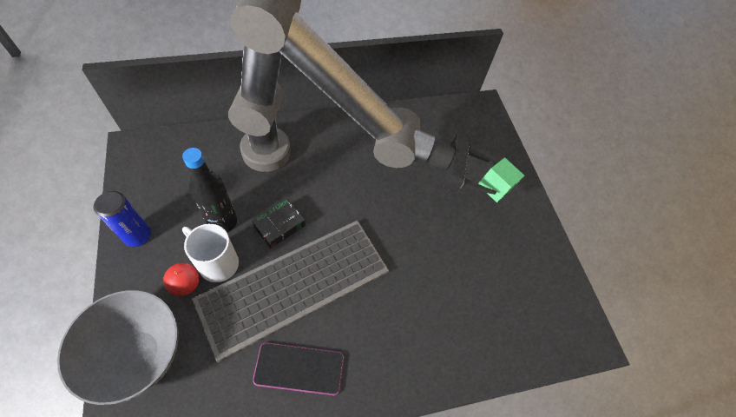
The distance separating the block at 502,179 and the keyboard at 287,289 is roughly 48 cm.
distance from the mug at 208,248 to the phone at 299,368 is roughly 30 cm
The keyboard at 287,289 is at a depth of 83 cm.
